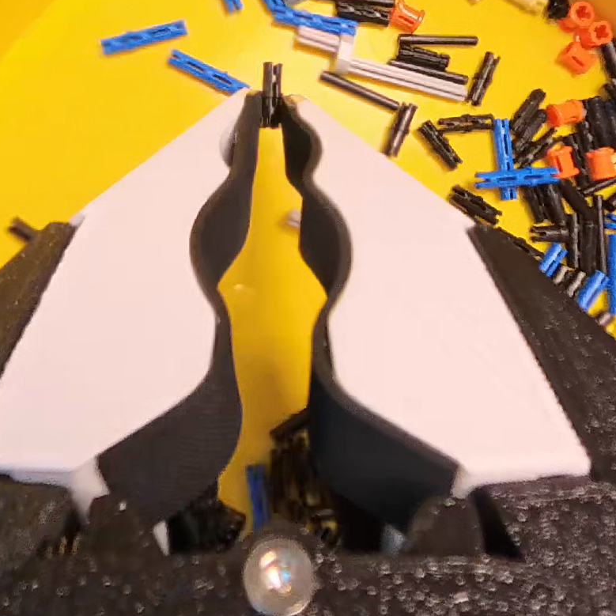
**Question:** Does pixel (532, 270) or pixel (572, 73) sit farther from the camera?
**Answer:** pixel (572, 73)

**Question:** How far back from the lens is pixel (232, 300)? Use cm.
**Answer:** 17.7

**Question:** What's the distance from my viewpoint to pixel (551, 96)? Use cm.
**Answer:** 18.3

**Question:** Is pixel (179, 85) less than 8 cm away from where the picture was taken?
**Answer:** No

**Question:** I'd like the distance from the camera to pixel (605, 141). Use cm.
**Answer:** 18.4

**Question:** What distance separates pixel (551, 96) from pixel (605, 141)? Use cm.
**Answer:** 2.0

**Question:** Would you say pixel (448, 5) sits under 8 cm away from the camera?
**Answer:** No

